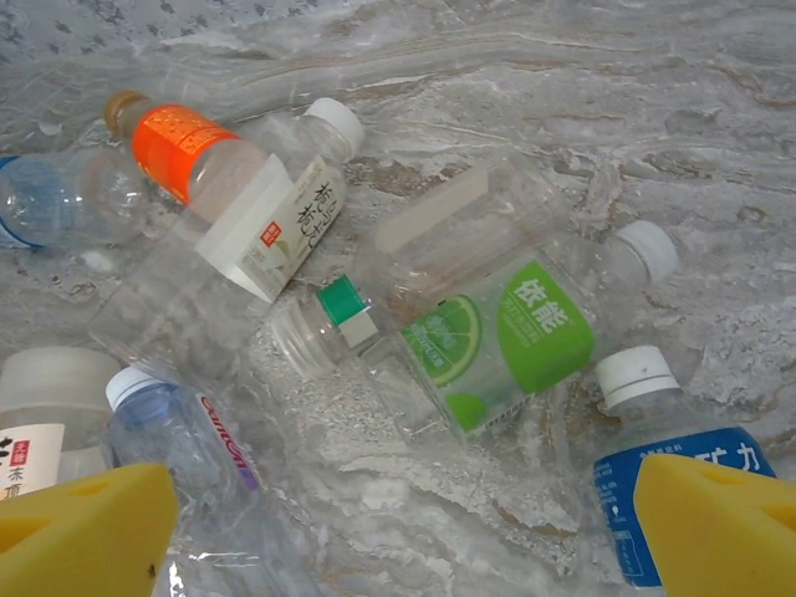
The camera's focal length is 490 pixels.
<question>If the robot grabbed at the view's centre and missed the blue-labelled bottle at x=67, y=199, on which side of the blue-labelled bottle at x=67, y=199 did that attempt land, left or right? Answer in JSON.</question>
<answer>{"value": "right"}</answer>
<question>If the orange-label bottle at x=172, y=136 were moved across to the opposite side of the gripper, which way would it go in the image, left or right? Answer in JSON.</question>
<answer>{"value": "right"}</answer>
<question>For the longest reach from an image edge to the orange-label bottle at x=172, y=136, should the arm enter from the right or left edge? Answer in JSON.</question>
<answer>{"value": "right"}</answer>
